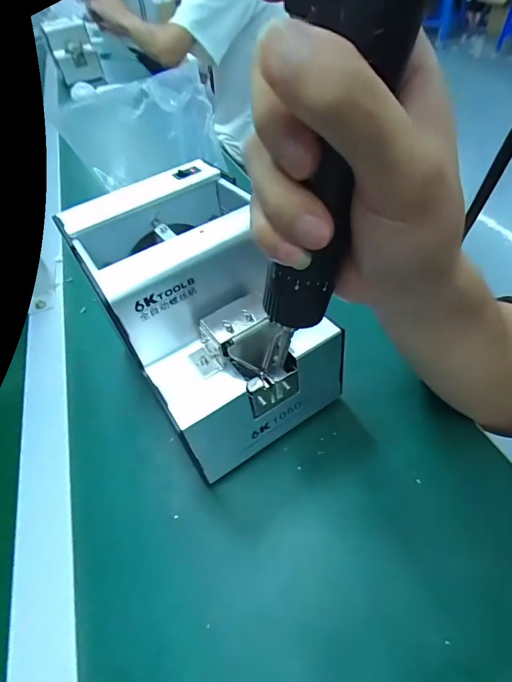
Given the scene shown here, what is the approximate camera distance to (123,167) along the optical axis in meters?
0.437

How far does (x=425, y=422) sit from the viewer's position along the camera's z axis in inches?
11.56

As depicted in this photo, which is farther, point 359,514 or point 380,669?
point 359,514

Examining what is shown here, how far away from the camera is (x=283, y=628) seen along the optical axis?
0.739ft

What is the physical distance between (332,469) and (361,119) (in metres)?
0.234

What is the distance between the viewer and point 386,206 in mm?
134

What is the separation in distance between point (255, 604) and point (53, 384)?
242 millimetres

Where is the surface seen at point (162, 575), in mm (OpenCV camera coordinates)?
(-59, 148, 246)

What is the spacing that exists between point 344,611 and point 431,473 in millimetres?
110

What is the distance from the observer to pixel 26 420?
34.2cm

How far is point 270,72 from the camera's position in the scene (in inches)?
4.71

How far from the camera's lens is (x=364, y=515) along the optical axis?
0.268 m

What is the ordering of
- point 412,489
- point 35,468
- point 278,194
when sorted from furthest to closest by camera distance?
1. point 35,468
2. point 412,489
3. point 278,194

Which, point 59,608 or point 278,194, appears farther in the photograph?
point 59,608

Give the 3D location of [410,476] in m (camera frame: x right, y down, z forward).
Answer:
(0.111, 0.098, 0.280)

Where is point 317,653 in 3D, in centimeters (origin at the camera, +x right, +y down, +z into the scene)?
(3.4, 17.5, 21.8)

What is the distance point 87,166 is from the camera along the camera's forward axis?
43.1 centimetres

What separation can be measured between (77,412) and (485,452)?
321 millimetres

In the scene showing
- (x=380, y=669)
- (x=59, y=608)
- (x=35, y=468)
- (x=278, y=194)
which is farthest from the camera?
(x=35, y=468)

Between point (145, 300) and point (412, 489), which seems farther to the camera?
point (412, 489)

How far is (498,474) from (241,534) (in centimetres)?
18.2

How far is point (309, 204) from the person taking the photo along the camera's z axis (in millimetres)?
146
